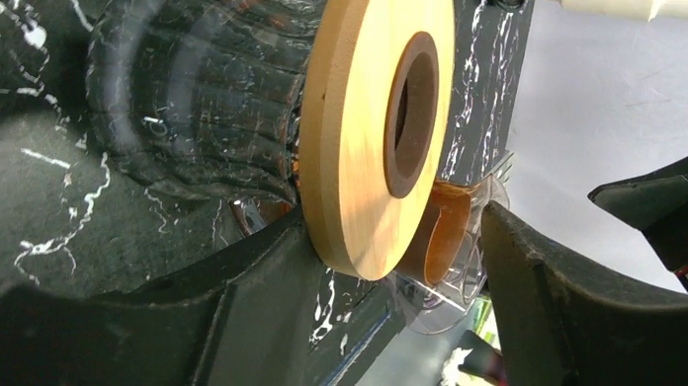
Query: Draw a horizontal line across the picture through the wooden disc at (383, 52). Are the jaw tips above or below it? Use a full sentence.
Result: In the picture, the jaw tips are below the wooden disc at (383, 52).
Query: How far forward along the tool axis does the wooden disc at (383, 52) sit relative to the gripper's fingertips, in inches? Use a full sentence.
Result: The wooden disc at (383, 52) lies ahead of the gripper tips, along the gripper axis, by 0.6 in.
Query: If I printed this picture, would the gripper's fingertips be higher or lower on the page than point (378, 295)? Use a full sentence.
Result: In the picture, the gripper's fingertips appear higher than point (378, 295).
